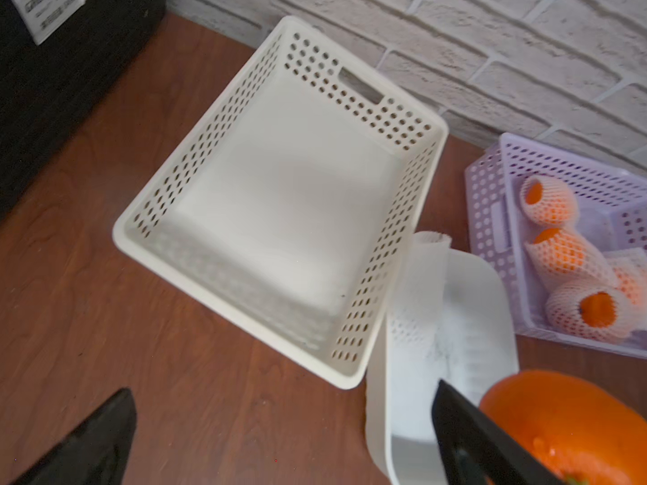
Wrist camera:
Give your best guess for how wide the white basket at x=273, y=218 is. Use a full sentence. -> The true width of the white basket at x=273, y=218 is 0.259 m.
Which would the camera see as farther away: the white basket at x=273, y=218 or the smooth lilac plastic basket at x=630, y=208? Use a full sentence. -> When the white basket at x=273, y=218 and the smooth lilac plastic basket at x=630, y=208 are compared by camera distance, the farther is the smooth lilac plastic basket.
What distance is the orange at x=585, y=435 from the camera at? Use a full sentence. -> The picture puts the orange at x=585, y=435 at a depth of 0.141 m.
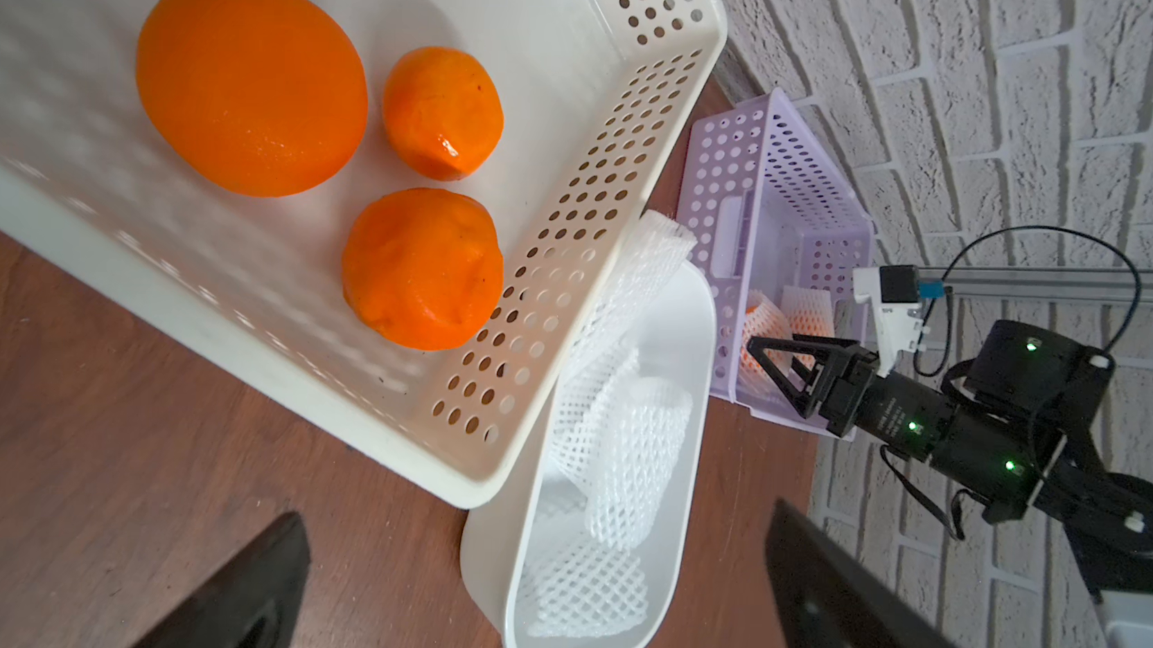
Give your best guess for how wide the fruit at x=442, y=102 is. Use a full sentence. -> The true width of the fruit at x=442, y=102 is 0.058 m.
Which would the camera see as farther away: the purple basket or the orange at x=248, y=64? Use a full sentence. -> When the purple basket and the orange at x=248, y=64 are compared by camera distance, the farther is the purple basket.
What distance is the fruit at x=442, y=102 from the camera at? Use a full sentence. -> The picture puts the fruit at x=442, y=102 at a depth of 0.221 m.
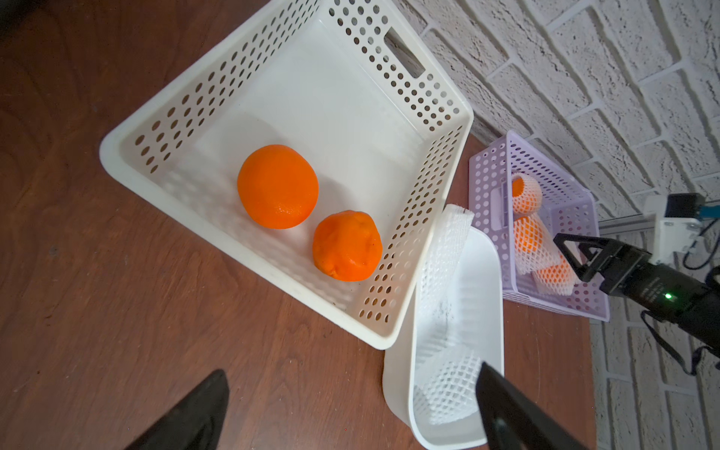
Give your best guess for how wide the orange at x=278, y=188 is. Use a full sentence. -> The true width of the orange at x=278, y=188 is 0.074 m.
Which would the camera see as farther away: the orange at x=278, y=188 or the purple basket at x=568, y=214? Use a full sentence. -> When the orange at x=278, y=188 and the purple basket at x=568, y=214 are compared by camera distance, the farther is the purple basket.
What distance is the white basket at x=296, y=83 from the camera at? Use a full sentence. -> The picture puts the white basket at x=296, y=83 at a depth of 0.323 m.
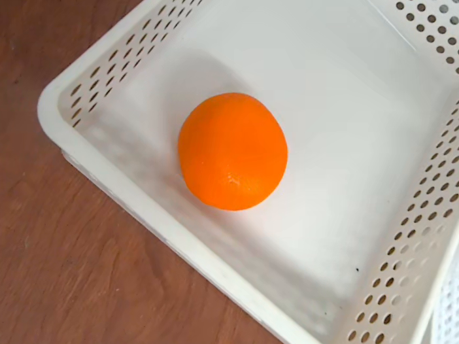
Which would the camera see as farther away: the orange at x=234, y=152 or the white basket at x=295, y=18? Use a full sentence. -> When the orange at x=234, y=152 and the white basket at x=295, y=18 are compared by camera distance, the farther is the white basket.
